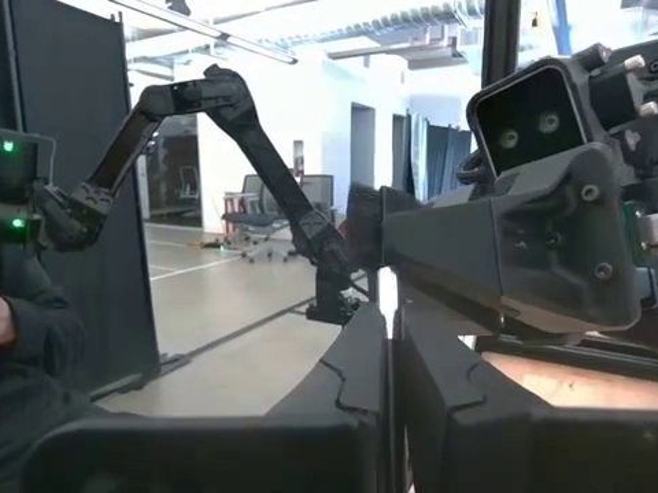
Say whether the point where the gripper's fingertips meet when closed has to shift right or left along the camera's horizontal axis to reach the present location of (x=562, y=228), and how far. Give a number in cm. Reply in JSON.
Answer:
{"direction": "right", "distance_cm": 5.9}

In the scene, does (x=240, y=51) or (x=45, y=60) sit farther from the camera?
(x=240, y=51)

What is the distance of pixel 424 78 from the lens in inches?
202.81

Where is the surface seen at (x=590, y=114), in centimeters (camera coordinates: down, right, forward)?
(-5.1, 10.0, 16.6)

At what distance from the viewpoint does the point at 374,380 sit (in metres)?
0.07

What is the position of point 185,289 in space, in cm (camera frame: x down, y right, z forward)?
(37.6, -123.9, 389.6)

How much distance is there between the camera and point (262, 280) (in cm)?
418.7

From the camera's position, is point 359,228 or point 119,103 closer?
point 359,228

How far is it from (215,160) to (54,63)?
3.64 meters

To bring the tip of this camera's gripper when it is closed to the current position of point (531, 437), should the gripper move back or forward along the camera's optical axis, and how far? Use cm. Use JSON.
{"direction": "back", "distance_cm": 6.7}

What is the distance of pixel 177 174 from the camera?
5486mm

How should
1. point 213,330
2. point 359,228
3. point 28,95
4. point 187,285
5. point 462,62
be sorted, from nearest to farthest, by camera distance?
point 359,228, point 28,95, point 213,330, point 187,285, point 462,62

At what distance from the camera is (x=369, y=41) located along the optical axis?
5.16m

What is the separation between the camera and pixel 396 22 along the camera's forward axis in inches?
184.91

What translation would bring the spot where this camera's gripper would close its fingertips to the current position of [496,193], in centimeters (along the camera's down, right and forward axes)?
(-3.7, 4.2, 3.9)

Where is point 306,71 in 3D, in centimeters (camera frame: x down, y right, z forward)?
(-205.8, -26.0, 524.6)

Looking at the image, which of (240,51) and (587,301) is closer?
(587,301)

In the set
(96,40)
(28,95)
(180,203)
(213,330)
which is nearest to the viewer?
(28,95)

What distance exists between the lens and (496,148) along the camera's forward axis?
0.19m

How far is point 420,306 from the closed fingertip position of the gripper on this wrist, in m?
0.04

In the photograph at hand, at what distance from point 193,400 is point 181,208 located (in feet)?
12.67

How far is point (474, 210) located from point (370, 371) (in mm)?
77

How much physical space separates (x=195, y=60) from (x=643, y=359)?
5.60m

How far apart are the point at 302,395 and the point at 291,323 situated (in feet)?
9.95

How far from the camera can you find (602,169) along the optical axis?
129mm

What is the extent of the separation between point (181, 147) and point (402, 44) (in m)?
2.90

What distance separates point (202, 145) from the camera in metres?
5.48
